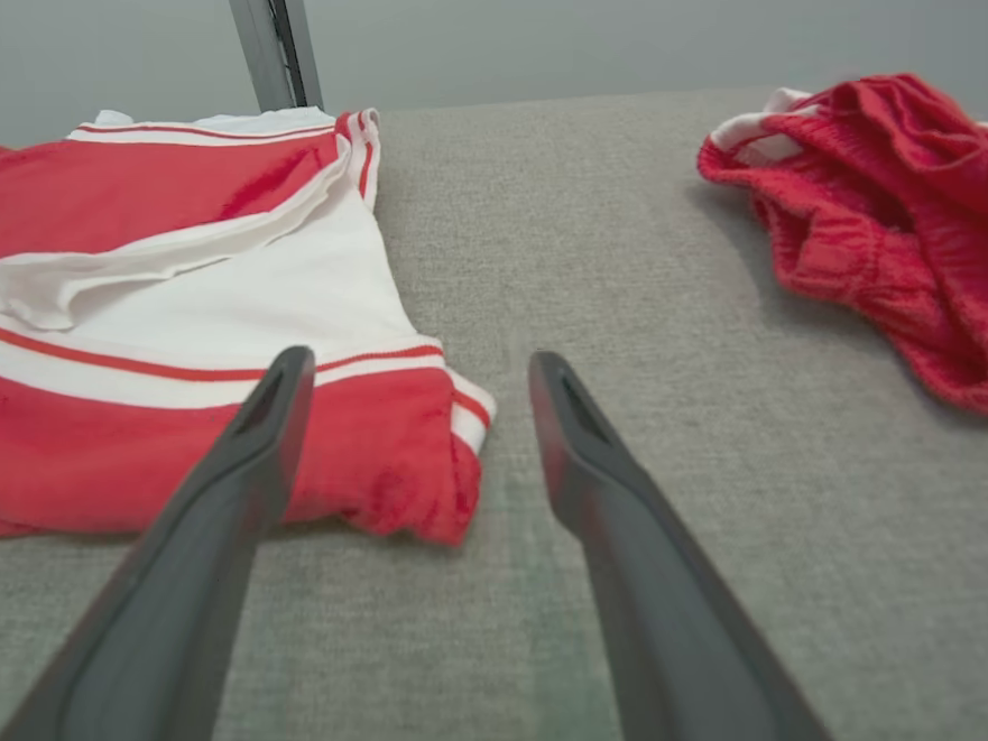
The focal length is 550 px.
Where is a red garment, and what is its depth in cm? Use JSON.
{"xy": [960, 227], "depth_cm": 13.6}
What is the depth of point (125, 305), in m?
0.161
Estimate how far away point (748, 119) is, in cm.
19.3
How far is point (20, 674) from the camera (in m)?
0.108
